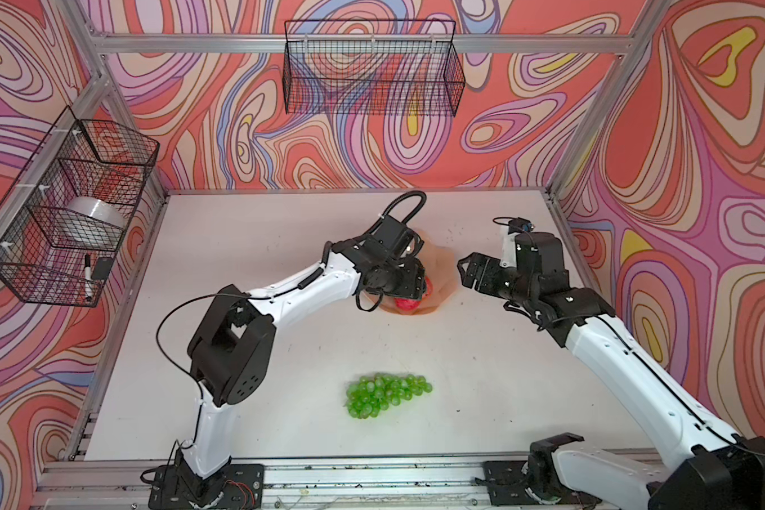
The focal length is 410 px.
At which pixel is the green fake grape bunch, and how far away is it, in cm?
(371, 395), 80.9 cm
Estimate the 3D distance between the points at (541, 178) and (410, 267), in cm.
71.9
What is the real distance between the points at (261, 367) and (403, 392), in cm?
40.5
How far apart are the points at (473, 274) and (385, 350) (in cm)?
29.1
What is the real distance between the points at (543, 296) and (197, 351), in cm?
49.8
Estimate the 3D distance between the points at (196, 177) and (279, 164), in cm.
25.9
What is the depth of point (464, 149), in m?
1.182
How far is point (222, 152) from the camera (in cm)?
117.1
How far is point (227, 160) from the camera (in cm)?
118.9
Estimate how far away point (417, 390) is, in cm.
84.4
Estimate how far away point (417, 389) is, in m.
0.845
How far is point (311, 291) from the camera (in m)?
0.569
